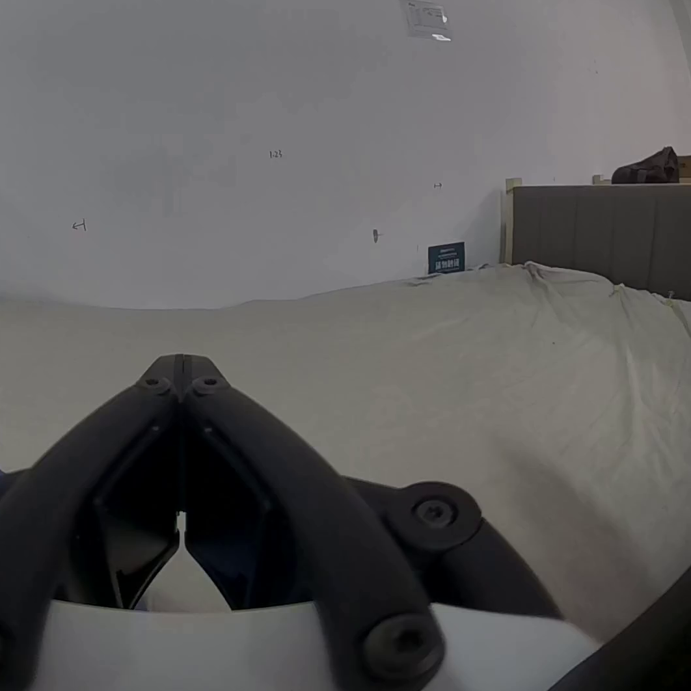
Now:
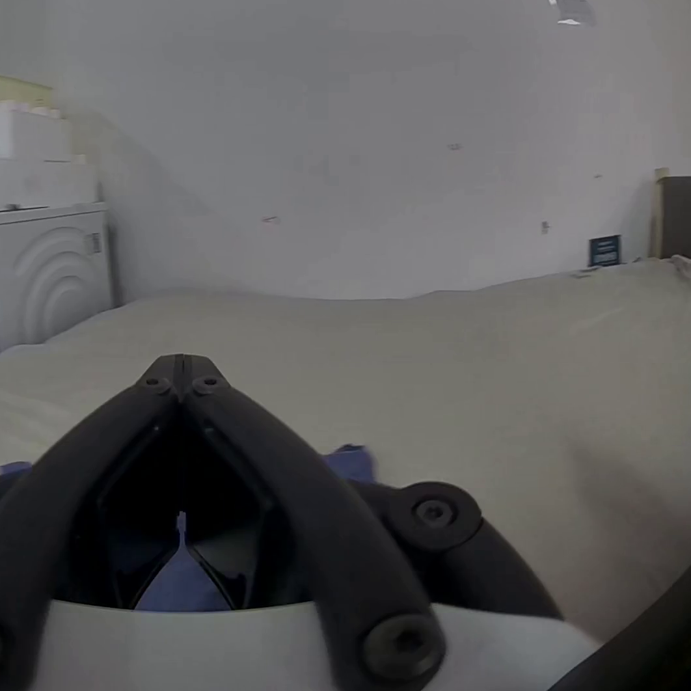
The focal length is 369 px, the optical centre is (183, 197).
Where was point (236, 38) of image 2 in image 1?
[58, 37]
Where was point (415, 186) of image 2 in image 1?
[230, 195]
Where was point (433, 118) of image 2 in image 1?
[253, 126]
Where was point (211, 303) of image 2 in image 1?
[15, 315]
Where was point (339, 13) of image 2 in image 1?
[166, 16]
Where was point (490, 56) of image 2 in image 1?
[324, 66]
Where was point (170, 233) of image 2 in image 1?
out of view
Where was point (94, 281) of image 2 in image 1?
out of view
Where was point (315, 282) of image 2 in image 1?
[126, 293]
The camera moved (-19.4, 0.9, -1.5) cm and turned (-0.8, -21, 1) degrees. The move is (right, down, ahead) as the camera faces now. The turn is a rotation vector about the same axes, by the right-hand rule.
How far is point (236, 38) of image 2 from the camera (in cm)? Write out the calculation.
Same point in image 1: (58, 37)
Lens distortion: too large to triangulate
Depth ~ 125.8 cm
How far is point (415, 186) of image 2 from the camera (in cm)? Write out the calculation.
Same point in image 1: (230, 195)
Lens distortion: too large to triangulate
Depth ~ 103.3 cm
